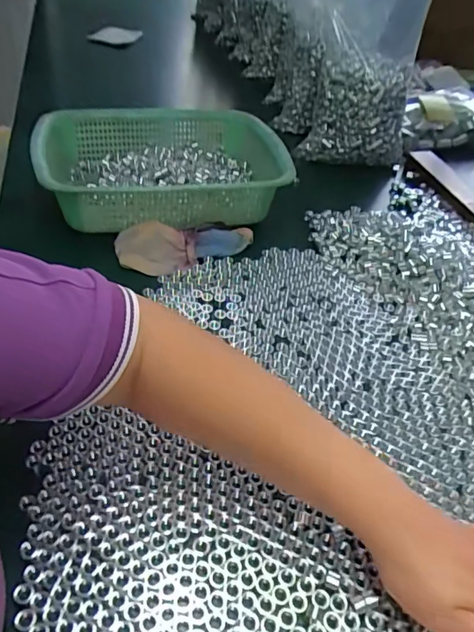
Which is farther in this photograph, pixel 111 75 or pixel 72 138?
pixel 111 75

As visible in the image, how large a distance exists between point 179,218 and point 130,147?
18.3 cm

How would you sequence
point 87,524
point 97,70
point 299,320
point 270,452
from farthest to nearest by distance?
point 97,70 → point 299,320 → point 87,524 → point 270,452

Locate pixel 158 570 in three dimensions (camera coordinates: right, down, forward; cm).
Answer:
(-5.2, 17.0, 33.6)

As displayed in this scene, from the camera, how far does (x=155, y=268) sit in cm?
58.0

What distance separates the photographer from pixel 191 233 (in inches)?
23.28

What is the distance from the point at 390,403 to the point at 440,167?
553 mm

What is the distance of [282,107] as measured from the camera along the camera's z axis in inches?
38.28

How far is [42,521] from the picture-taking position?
13.87 inches

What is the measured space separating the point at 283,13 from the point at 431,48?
40.9cm

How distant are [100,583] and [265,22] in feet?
3.835

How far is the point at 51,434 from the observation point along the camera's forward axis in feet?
1.312

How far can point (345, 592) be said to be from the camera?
1.104ft

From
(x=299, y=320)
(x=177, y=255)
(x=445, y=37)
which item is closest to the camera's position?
(x=299, y=320)

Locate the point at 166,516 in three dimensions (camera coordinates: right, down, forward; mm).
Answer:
(-51, 145, 364)

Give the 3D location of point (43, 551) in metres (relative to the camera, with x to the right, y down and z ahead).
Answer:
(-0.130, 0.158, 0.337)

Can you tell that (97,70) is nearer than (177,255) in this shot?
No

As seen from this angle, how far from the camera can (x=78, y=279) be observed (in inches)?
12.15

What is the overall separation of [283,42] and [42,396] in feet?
3.106

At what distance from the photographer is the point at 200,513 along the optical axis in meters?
0.368

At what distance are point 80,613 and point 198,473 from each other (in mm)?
121

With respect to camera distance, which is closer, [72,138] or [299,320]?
[299,320]

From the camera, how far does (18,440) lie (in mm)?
395
